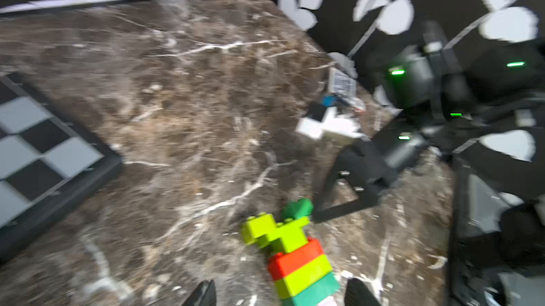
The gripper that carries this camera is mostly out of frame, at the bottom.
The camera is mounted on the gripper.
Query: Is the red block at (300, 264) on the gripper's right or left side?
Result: right
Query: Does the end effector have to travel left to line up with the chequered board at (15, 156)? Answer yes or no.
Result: Yes.
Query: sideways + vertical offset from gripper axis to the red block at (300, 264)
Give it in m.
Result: right by 0.028; down by 0.137
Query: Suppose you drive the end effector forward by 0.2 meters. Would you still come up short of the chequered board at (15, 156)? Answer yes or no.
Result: No.
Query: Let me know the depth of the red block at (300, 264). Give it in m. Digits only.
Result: 0.268
